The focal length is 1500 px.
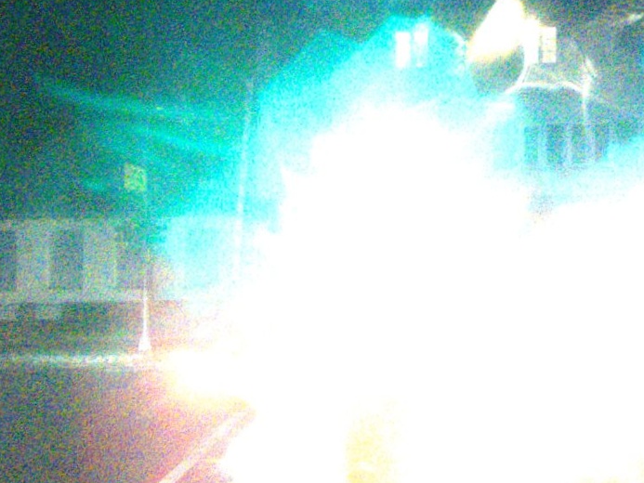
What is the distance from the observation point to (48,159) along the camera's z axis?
67.0 metres

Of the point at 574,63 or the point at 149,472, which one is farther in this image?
the point at 574,63

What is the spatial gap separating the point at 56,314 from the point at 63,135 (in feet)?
65.5

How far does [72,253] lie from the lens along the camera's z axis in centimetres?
5000

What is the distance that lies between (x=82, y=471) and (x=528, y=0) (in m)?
37.0

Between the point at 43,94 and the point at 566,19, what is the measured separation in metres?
30.2

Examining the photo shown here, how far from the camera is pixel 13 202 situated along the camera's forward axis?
53725mm

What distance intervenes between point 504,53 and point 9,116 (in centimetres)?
2821

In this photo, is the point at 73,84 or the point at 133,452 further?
the point at 73,84

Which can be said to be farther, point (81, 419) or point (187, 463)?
point (81, 419)

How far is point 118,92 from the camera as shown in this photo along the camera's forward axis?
73.4 metres

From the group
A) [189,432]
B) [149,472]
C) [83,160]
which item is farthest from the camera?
[83,160]

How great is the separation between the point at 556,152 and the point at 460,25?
5.03 metres

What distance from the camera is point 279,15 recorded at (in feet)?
163

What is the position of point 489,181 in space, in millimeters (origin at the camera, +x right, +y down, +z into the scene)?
(5369, -1830, 47927)

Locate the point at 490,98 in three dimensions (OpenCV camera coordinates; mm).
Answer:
(5404, -4371, 48042)

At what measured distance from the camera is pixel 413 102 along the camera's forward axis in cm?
4869

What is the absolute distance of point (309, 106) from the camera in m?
49.6

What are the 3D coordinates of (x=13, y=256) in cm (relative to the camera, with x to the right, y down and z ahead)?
(-1011, 51, 5048)

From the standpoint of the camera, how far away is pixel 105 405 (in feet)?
162

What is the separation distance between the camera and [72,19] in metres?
68.8

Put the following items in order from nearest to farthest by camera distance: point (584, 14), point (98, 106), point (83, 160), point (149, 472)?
point (149, 472) < point (584, 14) < point (83, 160) < point (98, 106)

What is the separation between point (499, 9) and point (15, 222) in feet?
56.3
